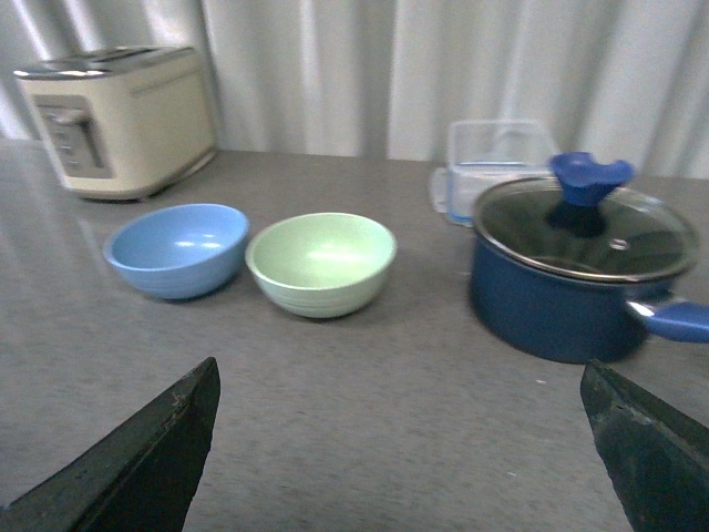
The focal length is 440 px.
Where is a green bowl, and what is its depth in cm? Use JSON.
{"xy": [318, 265], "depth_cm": 45.4}
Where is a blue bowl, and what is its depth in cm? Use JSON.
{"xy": [178, 252], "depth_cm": 48.3}
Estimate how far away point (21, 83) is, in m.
0.535
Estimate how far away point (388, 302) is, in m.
0.418
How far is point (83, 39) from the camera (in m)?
0.733
